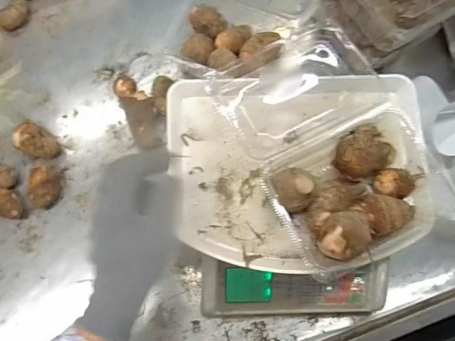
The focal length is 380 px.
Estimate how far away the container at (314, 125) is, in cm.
42.2
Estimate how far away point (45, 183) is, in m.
0.521
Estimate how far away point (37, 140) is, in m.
0.539
